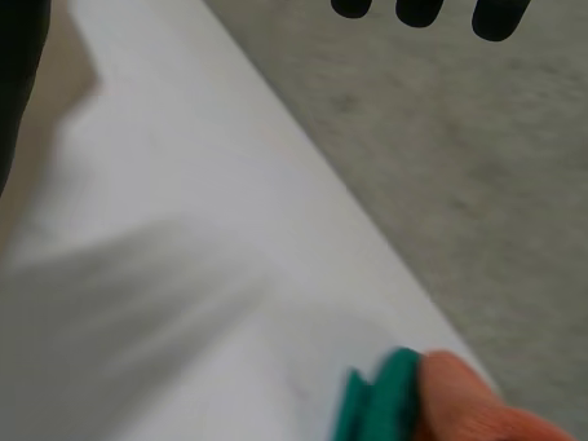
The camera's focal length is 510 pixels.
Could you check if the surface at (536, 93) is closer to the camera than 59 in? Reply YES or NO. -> YES.
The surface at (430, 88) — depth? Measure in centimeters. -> The surface at (430, 88) lies at roughly 65.6 cm from the camera.
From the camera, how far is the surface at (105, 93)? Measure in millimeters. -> From where the picture was taken, the surface at (105, 93) is about 387 mm away.
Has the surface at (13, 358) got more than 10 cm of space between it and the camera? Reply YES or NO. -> YES.
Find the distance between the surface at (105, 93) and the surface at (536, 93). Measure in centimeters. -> The estimated distance from the surface at (536, 93) to the surface at (105, 93) is 49.5 cm.
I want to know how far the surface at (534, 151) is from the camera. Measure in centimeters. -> Seen from the camera, the surface at (534, 151) lies at a depth of 63.1 cm.
